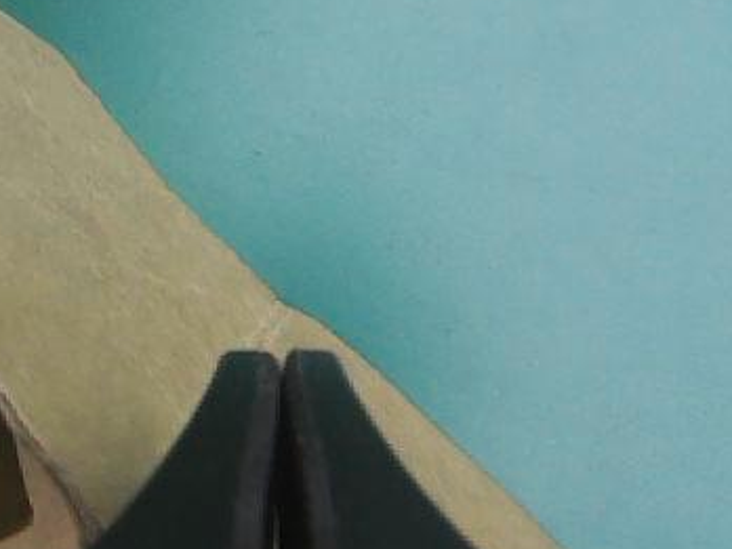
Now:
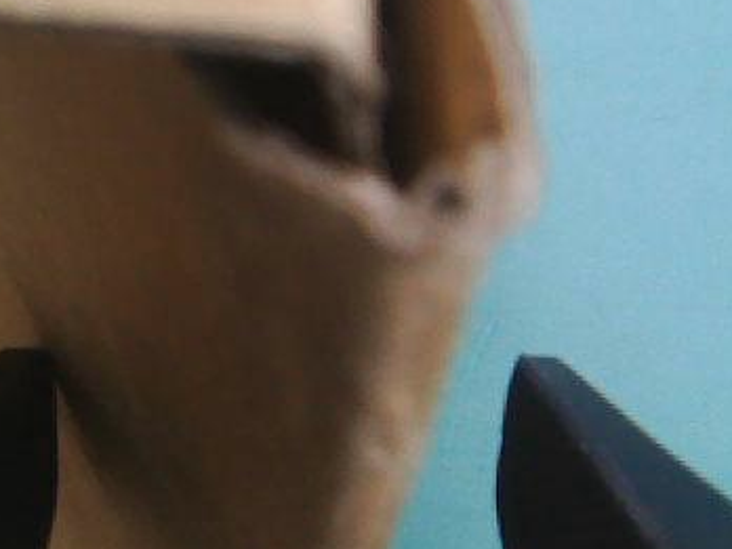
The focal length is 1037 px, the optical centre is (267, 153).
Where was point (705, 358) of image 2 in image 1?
[677, 423]
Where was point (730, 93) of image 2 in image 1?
[711, 204]
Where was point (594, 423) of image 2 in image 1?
on the gripper
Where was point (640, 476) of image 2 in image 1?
on the gripper
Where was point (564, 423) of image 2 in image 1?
on the gripper
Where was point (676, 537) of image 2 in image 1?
on the gripper
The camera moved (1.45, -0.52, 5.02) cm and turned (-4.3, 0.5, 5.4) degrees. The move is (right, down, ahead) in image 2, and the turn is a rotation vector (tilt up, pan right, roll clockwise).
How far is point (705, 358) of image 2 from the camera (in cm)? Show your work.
In image 1: (677, 423)
Lens distortion: small
With the camera's turn undone = (677, 423) rotated by (4.3, -0.5, -5.4) degrees = (680, 302)
Shift in y = 302 - 358 = -56 px
Pixels from centre = 302 - 153 = 149 px
Depth = (focal length · move down - pixels from centre · move ahead) / shift = (1037 · (-0.52) - 149 · 5.02) / (-56) = (-539.24 - 747.98) / (-56) = -1287.22 / (-56) = 23.0 cm
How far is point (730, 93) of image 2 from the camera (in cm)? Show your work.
In image 1: (711, 204)
Lens distortion: small
With the camera's turn undone = (711, 204) rotated by (4.3, -0.5, -5.4) degrees = (700, 85)
Shift in x = 700 - 730 = -30 px
Pixels from centre = 700 - 267 = 433 px
Depth = (focal length · move right - pixels from centre · move ahead) / shift = (1037 · 1.45 - 433 · 5.02) / (-30) = (1503.65 - 2173.66) / (-30) = -670.01 / (-30) = 22.3 cm
